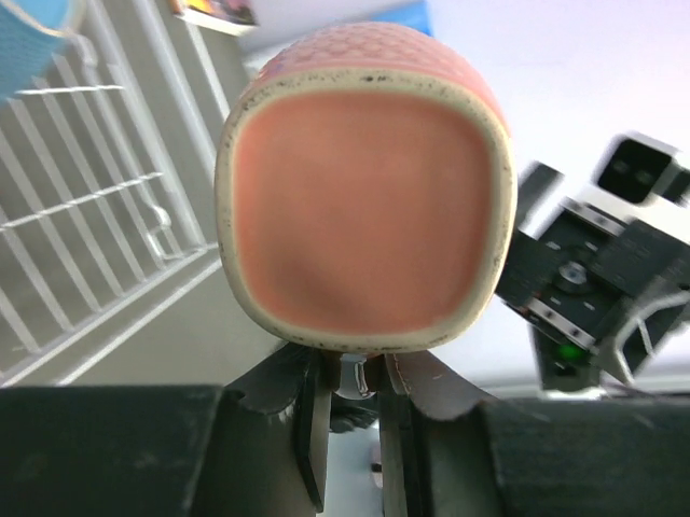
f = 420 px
If a tool sweeps the pink mug at (368,191) leftward in the camera image, does the pink mug at (368,191) get closer to the book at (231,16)?
Answer:
yes
Supposing the image were spun a quarter turn twice, would the book lie to the left or right of the pink mug at (368,191)?
Answer:
right
Should the operator aim the camera further right or left to push the blue mug at (37,27) out of the frame sooner?
Answer:
right
Suppose a cable pulls the blue mug at (37,27) and the book toward the lens at the same speed. Does the blue mug at (37,27) arrive first?
Answer:
yes
